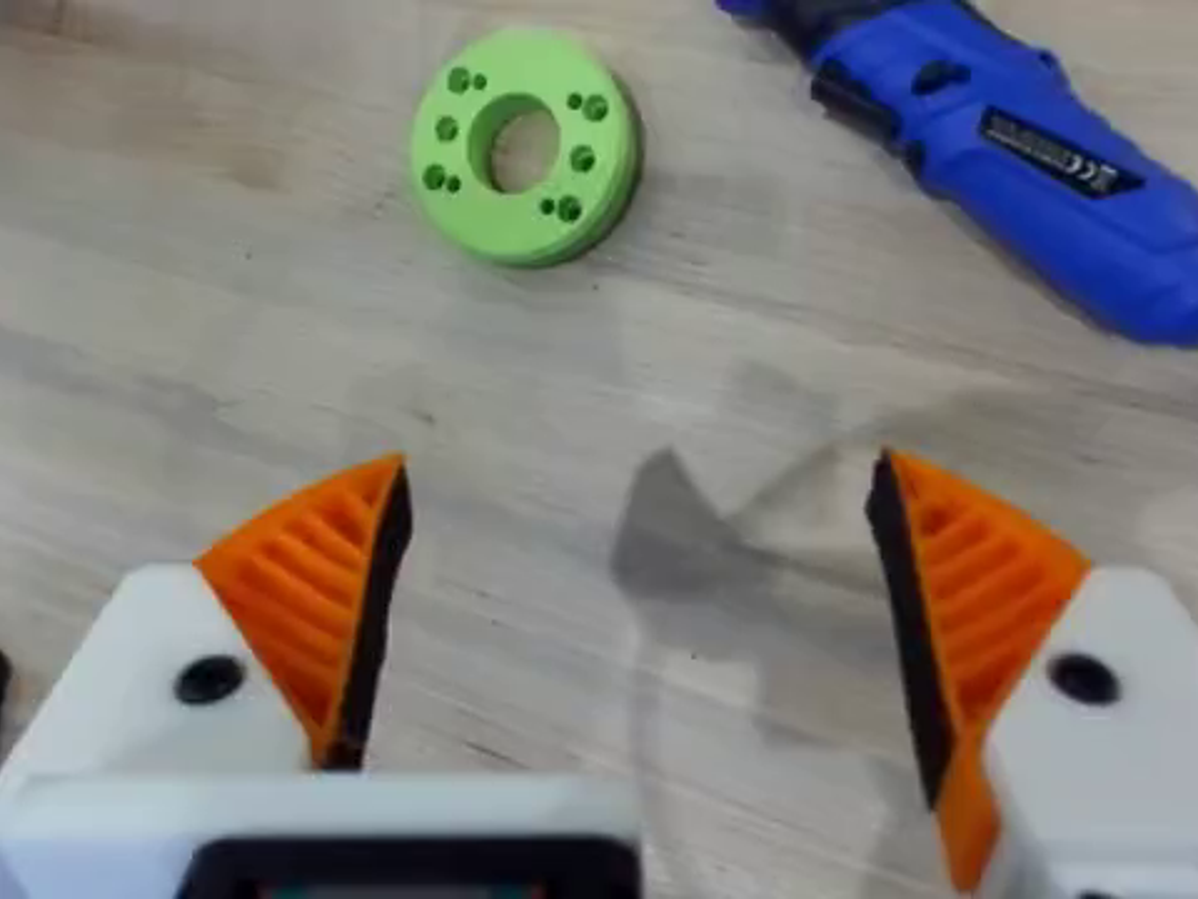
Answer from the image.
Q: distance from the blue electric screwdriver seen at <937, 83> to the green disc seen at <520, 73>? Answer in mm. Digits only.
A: 152
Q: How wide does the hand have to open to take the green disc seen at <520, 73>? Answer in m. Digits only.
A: 0.087
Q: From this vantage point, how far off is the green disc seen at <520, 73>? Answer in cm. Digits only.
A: 34.7
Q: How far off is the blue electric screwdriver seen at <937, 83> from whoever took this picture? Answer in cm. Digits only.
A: 29.2
